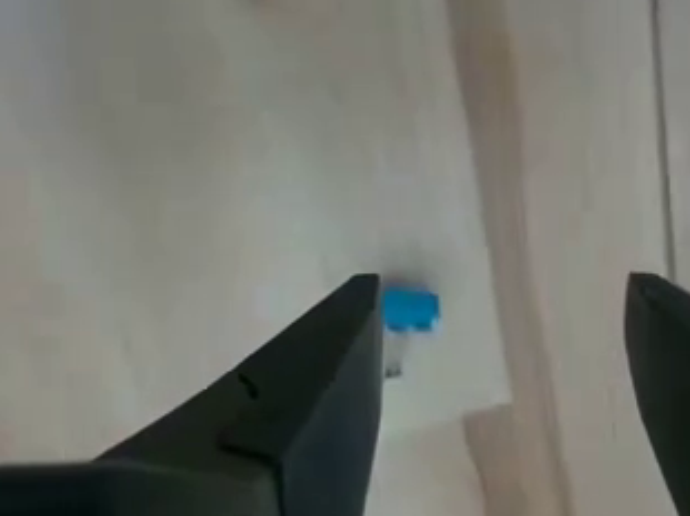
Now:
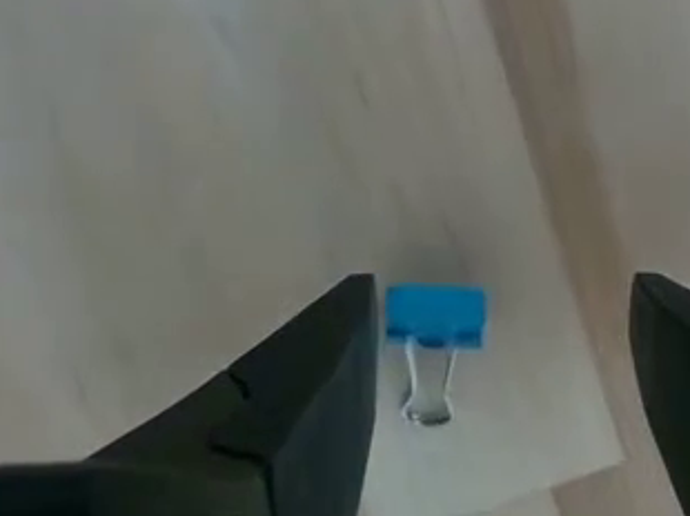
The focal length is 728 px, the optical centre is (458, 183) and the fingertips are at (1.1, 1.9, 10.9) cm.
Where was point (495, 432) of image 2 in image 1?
[429, 379]
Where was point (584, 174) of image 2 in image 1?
[514, 212]
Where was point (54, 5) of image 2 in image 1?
[132, 75]
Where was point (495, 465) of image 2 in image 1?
[426, 401]
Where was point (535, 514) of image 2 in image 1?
[448, 433]
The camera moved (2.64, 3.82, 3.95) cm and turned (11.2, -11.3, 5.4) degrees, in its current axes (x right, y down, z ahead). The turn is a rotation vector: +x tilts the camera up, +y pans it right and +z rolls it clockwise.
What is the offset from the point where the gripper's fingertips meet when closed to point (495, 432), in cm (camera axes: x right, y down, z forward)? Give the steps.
Match in image 1: (429, 379)
Lens distortion: small
Without the rotation = (429, 379) rotated by (-11.2, 11.3, -5.4) degrees = (605, 542)
Shift in x = 605 - 495 = 110 px
Pixels from centre = 605 - 458 = 147 px
Depth = (focal length * move right - pixels from centre * move ahead) / shift = (728 * 2.64 - 147 * 3.95) / 110 = (1921.92 - 580.65) / 110 = 1341.27 / 110 = 12.2 cm
Right of the camera = (x - centre x) * depth / focal length = (495 - 458) * 12.2 / 728 = 0.6 cm
Down from the camera = (y - centre y) * depth / focal length = (432 - 183) * 12.2 / 728 = 4.2 cm
Offset = (right, down, depth) - fingertips = (0.6, 4.2, 12.2) - (1.1, 1.9, 10.9) = (-0.5, 2.3, 1.3) cm
Between the fingers? no
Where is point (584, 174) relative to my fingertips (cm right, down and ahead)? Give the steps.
Match in image 1: (514, 212)
Lens distortion: small
Without the rotation = (514, 212) rotated by (-11.2, 11.3, -5.4) degrees = (676, 349)
Shift in y = 349 - 174 = 175 px
Pixels from centre = 349 - 183 = 166 px
Depth = (focal length * move down - pixels from centre * move ahead) / shift = (728 * 3.82 - 166 * 3.95) / 175 = (2780.96 - 655.7) / 175 = 2125.26 / 175 = 12.1 cm
Right of the camera = (x - centre x) * depth / focal length = (584 - 458) * 12.1 / 728 = 2.1 cm
Down from the camera = (y - centre y) * depth / focal length = (174 - 183) * 12.1 / 728 = -0.1 cm
Offset = (right, down, depth) - fingertips = (2.1, -0.1, 12.1) - (1.1, 1.9, 10.9) = (1.0, -2.0, 1.2) cm
Between the fingers? no
